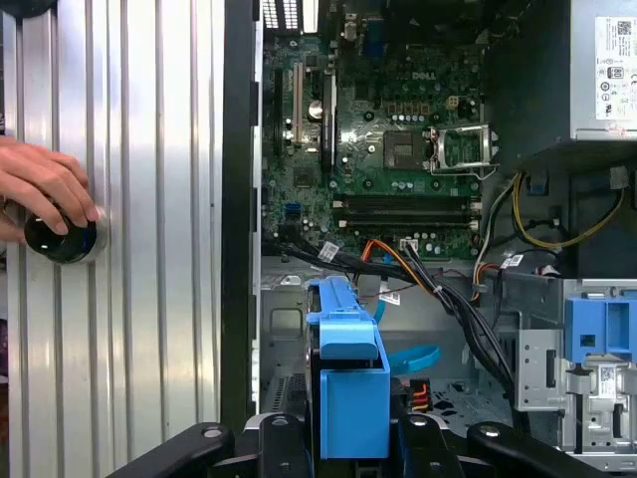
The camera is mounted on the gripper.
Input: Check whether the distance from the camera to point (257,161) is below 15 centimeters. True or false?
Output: False
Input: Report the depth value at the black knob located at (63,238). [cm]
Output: That's 39.9 centimeters.
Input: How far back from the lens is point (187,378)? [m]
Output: The depth is 0.450 meters.
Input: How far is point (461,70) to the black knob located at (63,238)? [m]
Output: Just about 0.461 meters.
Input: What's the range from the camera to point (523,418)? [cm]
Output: It's roughly 30.9 centimeters from the lens.
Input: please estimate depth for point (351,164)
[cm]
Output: Close to 43.4 centimeters.
